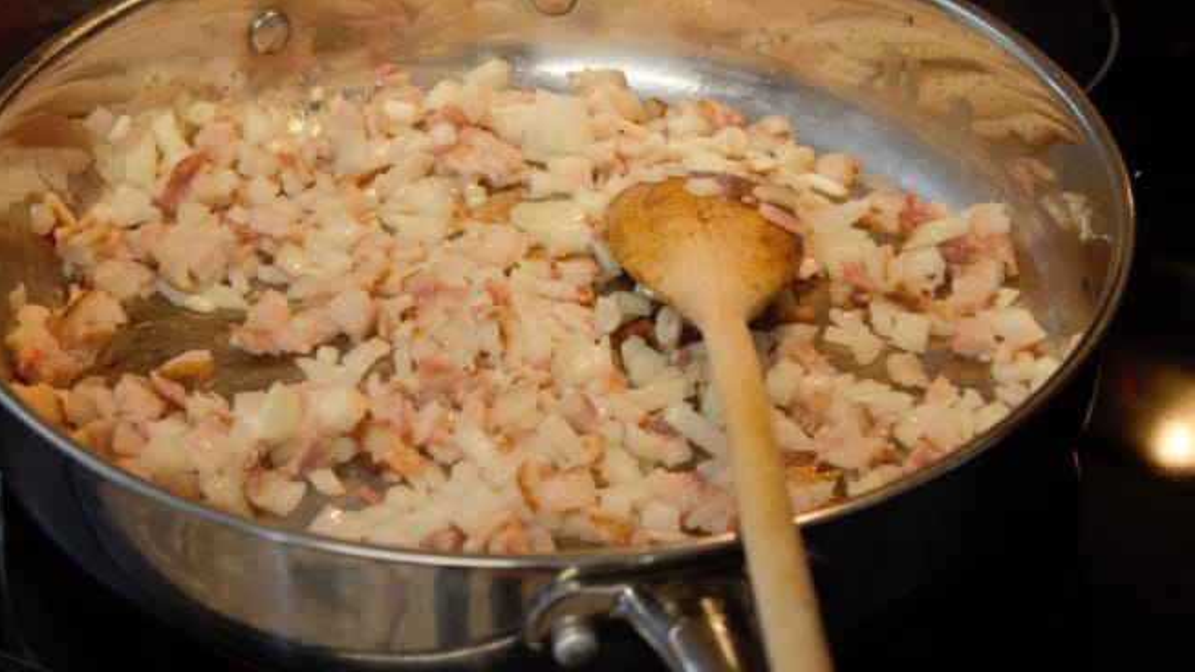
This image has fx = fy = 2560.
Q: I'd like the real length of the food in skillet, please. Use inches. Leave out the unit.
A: 10
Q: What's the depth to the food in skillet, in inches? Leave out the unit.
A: 25
